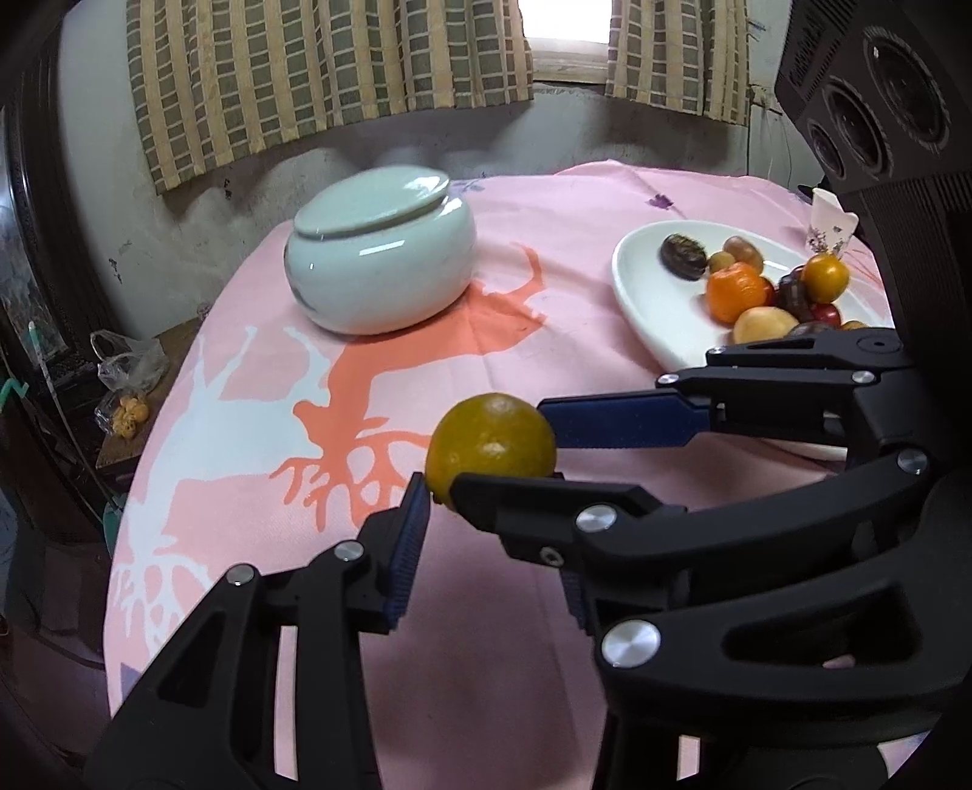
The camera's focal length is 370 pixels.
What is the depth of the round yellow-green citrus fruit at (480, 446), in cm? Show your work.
Real size ~ 4.0 cm
Endpoints: (425, 466), (547, 423)
Apparent size = sqrt((547 - 425)**2 + (466 - 423)**2) = 129 px
Distance = focal length * real size / apparent size = 370 * 4.0 / 129 = 11.5 cm
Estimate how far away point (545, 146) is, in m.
0.784
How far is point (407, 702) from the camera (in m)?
0.095
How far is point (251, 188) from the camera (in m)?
0.684
